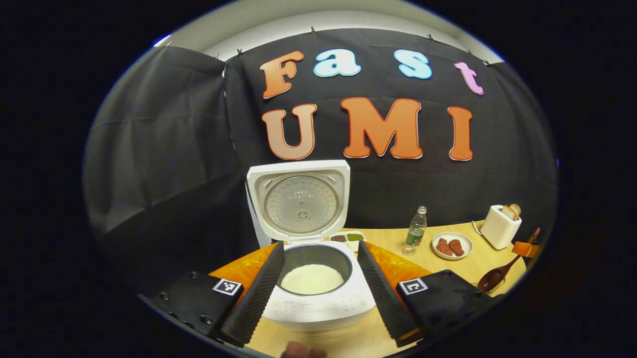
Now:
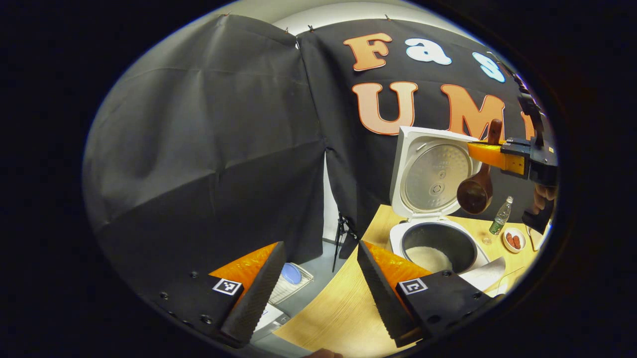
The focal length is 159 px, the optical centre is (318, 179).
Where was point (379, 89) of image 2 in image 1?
[283, 116]
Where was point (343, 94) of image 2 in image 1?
[257, 123]
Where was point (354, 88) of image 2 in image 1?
[263, 117]
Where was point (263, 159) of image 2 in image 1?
[182, 195]
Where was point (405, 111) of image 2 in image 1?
[305, 134]
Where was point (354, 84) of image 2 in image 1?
[263, 112]
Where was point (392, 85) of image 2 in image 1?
[294, 110]
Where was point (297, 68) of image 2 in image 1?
[217, 101]
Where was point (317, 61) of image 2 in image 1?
[234, 91]
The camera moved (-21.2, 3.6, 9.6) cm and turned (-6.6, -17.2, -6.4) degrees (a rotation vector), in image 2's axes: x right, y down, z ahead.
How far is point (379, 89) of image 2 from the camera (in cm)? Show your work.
Match in image 1: (283, 116)
Lens distortion: too large to triangulate
Depth by eye ≈ 61.7 cm
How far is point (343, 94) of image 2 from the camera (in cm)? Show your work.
Match in image 1: (257, 123)
Lens distortion: too large to triangulate
Depth by eye ≈ 76.3 cm
